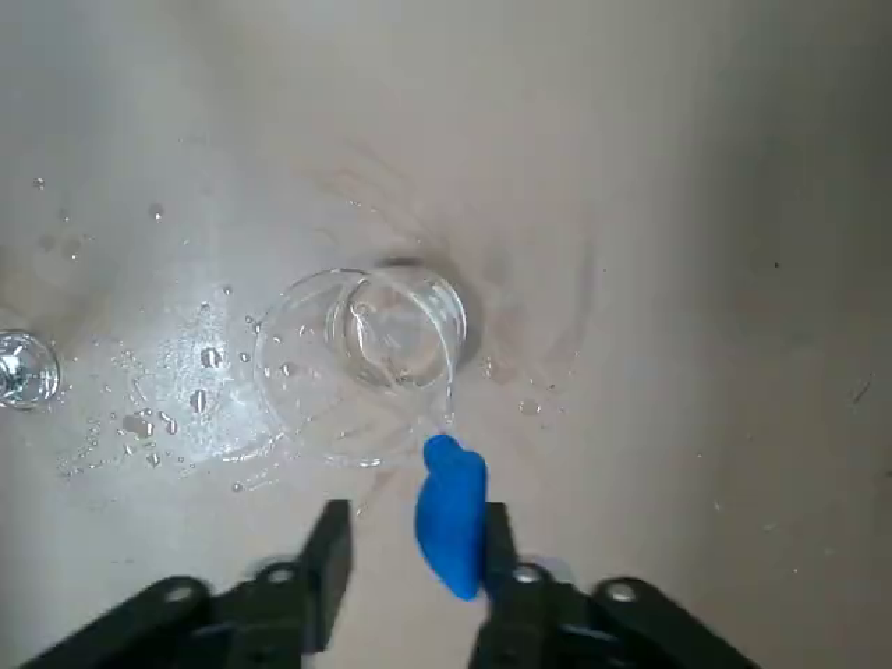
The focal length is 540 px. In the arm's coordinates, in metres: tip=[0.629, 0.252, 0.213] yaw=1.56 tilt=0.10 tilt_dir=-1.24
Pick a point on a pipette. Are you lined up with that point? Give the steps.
Pipette: pixel (450, 512)
Spot straight below the gripper: (418, 525)
Offset right in the image ≈ 0.011 m
Offset up in the image ≈ 0.013 m
Image right, in the arm's axes = (cos(yaw), sin(yaw)) = (cos(1.56), sin(1.56)) = (0.011, 1.000)
Image up, in the arm's axes = (-sin(yaw), cos(yaw)) = (-1.000, 0.011)
Move = offset right * image right + offset up * image up = 0.011 * (0.011, 1.000) + 0.013 * (-1.000, 0.011) = (-0.013, 0.011) m
New position = tip + move = (0.629, 0.252) + (-0.013, 0.011) = (0.616, 0.263) m
Length of the move = sqrt((-0.013)^2 + 0.011^2) = 0.017 m
Lined up (within 0.02 m)? 0.017 < 0.02, so yes
